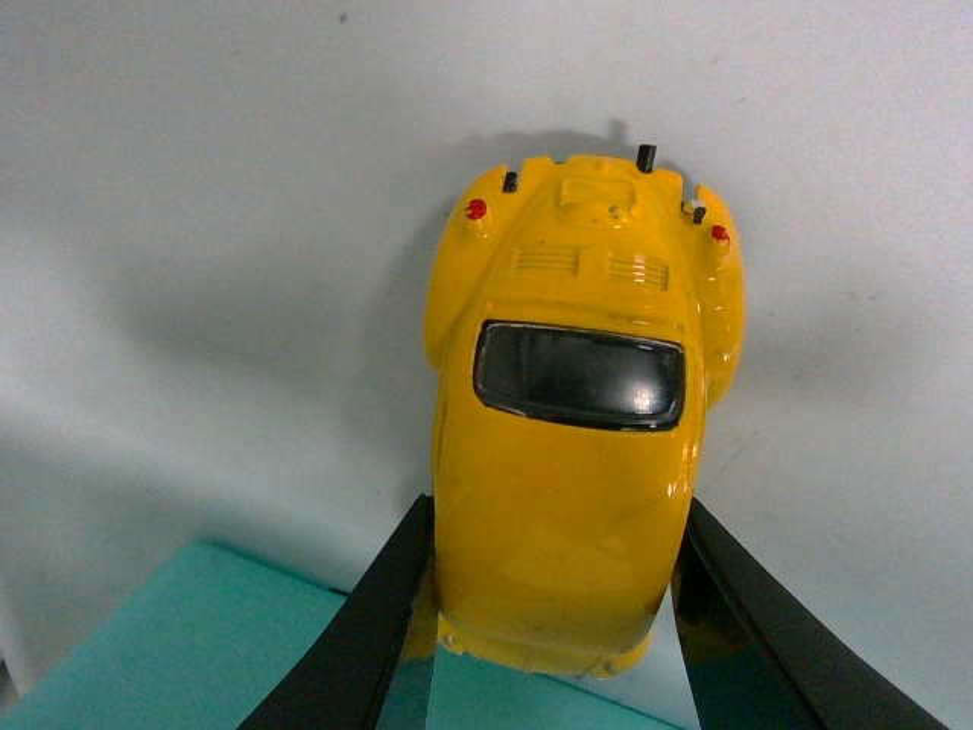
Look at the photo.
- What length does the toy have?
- Around 3.0 inches long.
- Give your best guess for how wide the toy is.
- Probably around 1.4 inches.
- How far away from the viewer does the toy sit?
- Approximately 3.0 inches.
